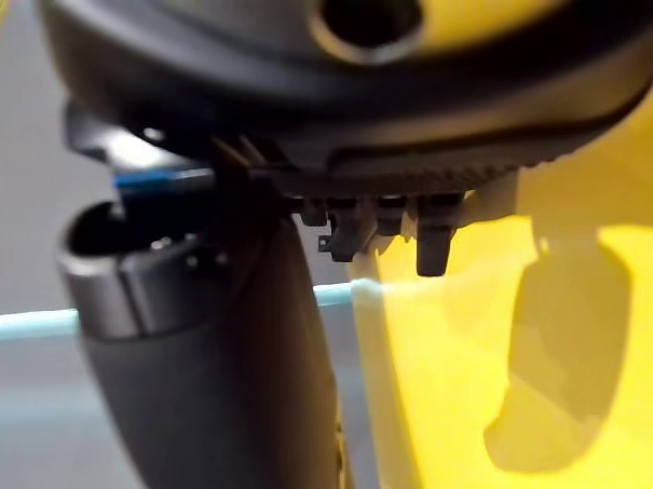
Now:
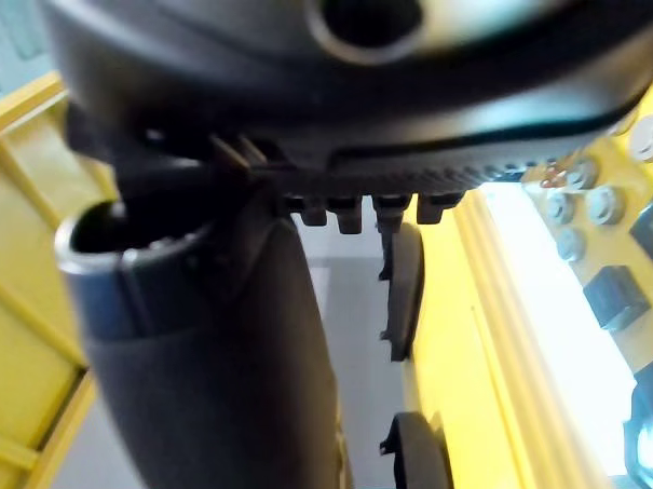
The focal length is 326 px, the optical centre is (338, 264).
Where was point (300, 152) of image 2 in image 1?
on the gripper
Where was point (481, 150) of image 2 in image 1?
on the gripper
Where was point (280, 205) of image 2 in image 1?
on the gripper
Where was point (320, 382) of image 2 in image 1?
on the gripper
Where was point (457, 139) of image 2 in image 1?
on the gripper
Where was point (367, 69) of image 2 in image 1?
on the gripper
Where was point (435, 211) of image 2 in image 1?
on the gripper
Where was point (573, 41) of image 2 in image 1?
on the gripper
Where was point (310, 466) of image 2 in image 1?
on the gripper
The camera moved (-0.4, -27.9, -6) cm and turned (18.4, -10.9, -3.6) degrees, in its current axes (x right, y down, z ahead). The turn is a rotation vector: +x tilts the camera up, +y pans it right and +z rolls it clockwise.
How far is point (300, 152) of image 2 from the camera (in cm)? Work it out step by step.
Match in image 1: it moves with the camera, so can't triangulate
Depth ~ 6.1 cm
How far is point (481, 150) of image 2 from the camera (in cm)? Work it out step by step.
Match in image 1: it moves with the camera, so can't triangulate
Depth ~ 6.0 cm
